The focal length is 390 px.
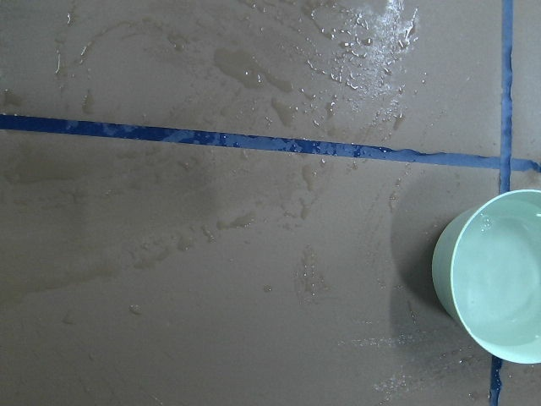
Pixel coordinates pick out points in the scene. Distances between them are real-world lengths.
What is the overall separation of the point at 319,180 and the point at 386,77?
9.8cm

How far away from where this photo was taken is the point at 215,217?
285mm

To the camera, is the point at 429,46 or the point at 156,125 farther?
the point at 429,46

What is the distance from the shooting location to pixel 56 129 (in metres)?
0.27

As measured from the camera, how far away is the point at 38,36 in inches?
10.67

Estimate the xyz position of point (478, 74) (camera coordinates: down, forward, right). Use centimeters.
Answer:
(-10.6, 31.7, 16.8)

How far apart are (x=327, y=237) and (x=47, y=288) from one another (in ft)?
0.66

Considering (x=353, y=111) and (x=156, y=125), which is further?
(x=353, y=111)

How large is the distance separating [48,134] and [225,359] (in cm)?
20.0

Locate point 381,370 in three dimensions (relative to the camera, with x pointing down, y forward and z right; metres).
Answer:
(0.126, 0.299, 0.084)

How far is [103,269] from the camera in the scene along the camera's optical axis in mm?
273

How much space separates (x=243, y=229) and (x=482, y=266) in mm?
187

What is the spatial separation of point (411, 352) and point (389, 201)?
11.7 cm

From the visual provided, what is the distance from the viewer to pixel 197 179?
0.28 meters

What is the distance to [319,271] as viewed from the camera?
295 millimetres

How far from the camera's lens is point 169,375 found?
0.911 feet

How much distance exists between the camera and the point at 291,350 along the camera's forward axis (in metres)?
0.29

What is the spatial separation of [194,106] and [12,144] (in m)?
0.13

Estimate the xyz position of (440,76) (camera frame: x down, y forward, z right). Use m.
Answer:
(-0.103, 0.313, 0.135)

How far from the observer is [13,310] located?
264 mm
